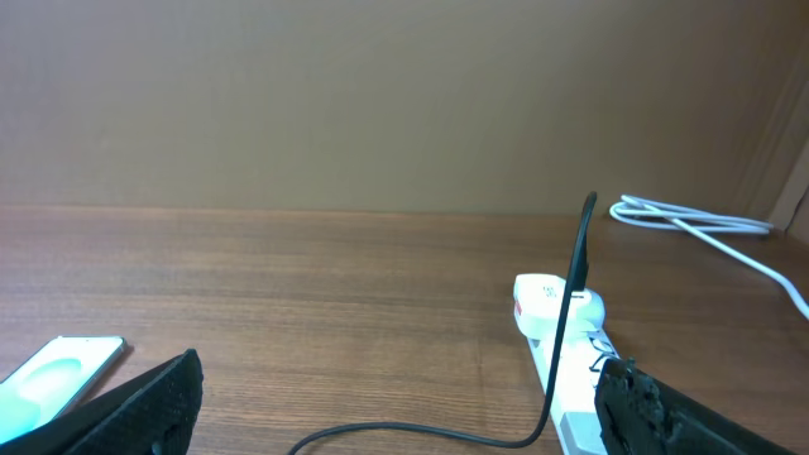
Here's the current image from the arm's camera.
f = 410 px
### gripper pushed 10 cm where it points... still short of the phone? (Y/N)
Y

### Please state the horizontal and vertical adjustment that aligns the gripper's axis with the phone. Use cm. Roughly is fine.
27 to the left; 17 down

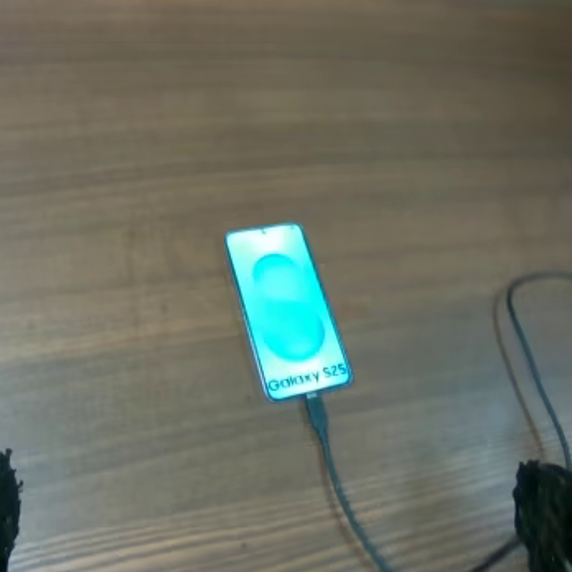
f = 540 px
### gripper pushed 63 cm where it points... still short of the phone? (Y/N)
N

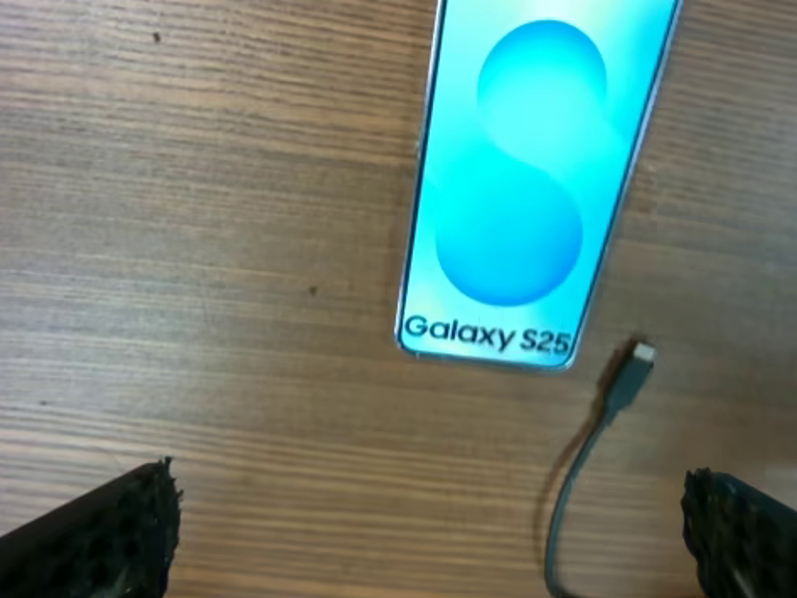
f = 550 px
### gripper pushed 30 cm where it points... still short of the phone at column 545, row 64? (Y/N)
N

